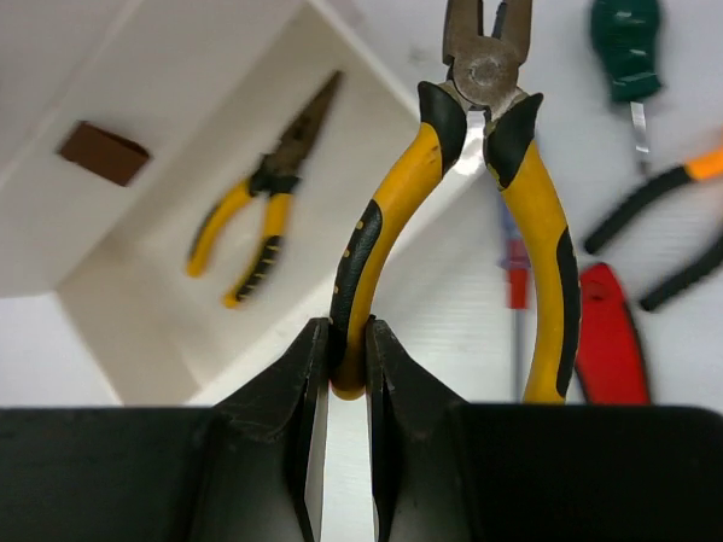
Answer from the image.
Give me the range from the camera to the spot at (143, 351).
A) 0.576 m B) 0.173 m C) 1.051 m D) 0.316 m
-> D) 0.316 m
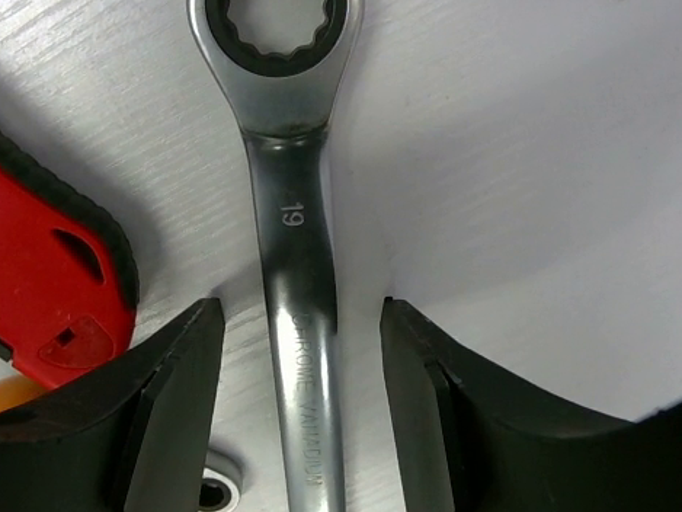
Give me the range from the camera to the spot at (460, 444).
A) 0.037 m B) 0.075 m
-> B) 0.075 m
